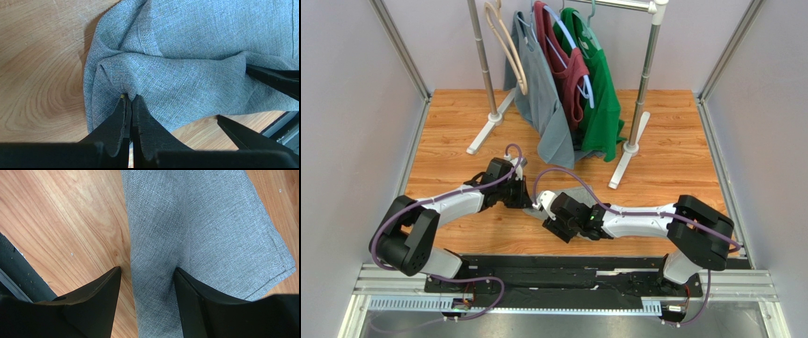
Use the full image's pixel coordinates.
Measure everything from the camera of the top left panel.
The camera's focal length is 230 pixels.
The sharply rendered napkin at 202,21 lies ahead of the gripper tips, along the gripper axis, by 6.7 cm.
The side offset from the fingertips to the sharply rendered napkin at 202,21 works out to 5.5 cm to the right.
